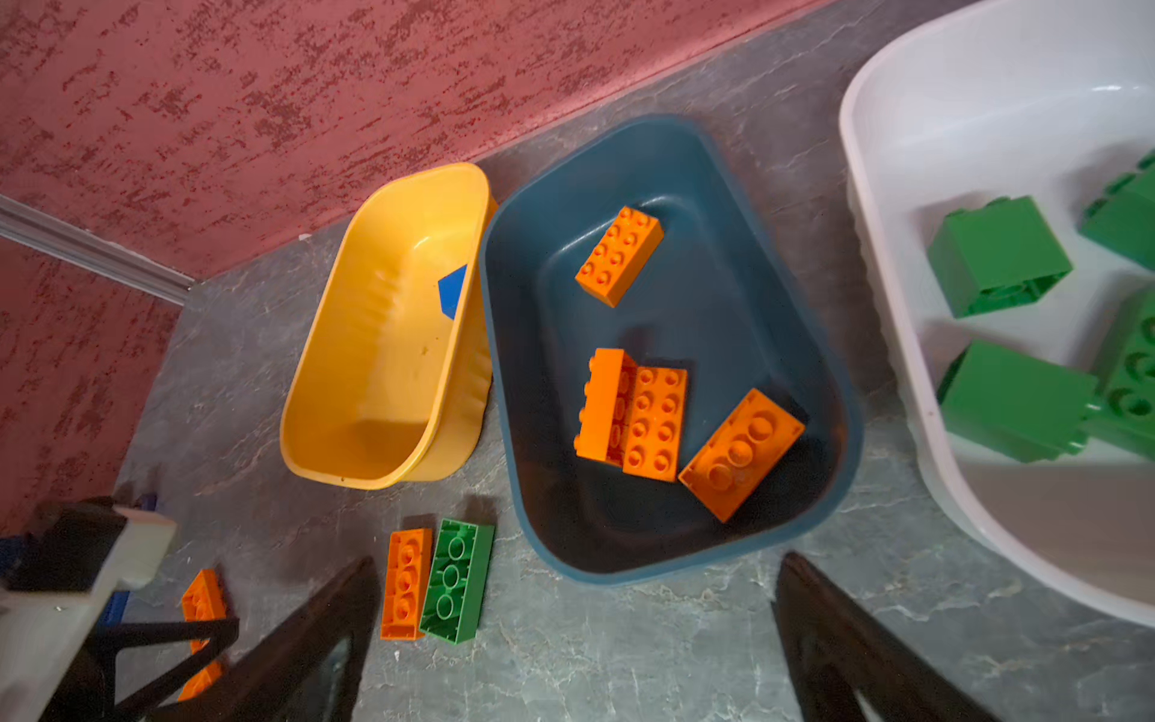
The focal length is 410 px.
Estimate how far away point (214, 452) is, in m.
0.467
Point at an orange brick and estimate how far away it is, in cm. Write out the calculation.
Pixel: (743, 449)
Edge pixels: (701, 500), (780, 407)
Span in pixels = sqrt((780 - 701)^2 + (500 - 407)^2) = 122 px
Physical span: about 6.4 cm
Distance = focal length * physical span / span in pixels = 410 * 6.4 / 122 = 21.5 cm
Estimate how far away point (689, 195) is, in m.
0.290
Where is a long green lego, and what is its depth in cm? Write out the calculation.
Pixel: (996, 254)
Edge pixels: (977, 209), (1019, 305)
Span in pixels = sqrt((1019 - 977)^2 + (305 - 209)^2) = 105 px
Physical span: about 5.0 cm
Distance = focal length * physical span / span in pixels = 410 * 5.0 / 105 = 19.5 cm
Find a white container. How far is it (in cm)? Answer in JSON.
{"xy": [1004, 101], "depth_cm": 22.2}
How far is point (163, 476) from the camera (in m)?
0.497
